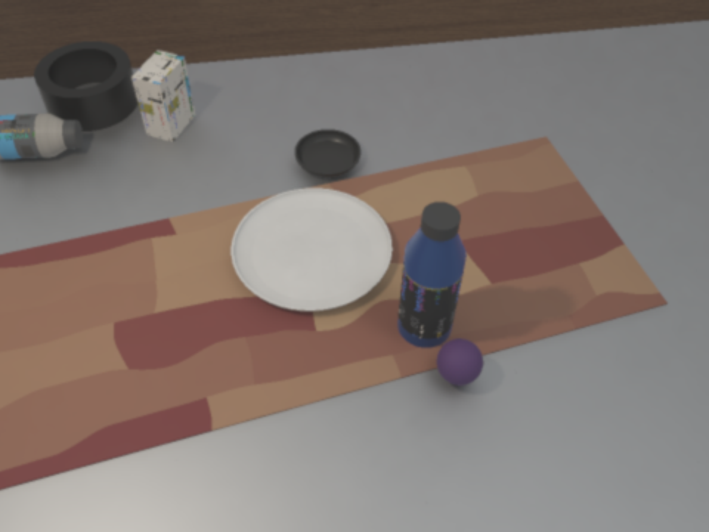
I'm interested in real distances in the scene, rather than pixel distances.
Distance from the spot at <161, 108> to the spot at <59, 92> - 5 inches
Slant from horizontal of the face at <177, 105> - 90 degrees
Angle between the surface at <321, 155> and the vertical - 90 degrees
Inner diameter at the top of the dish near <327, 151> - 3 inches
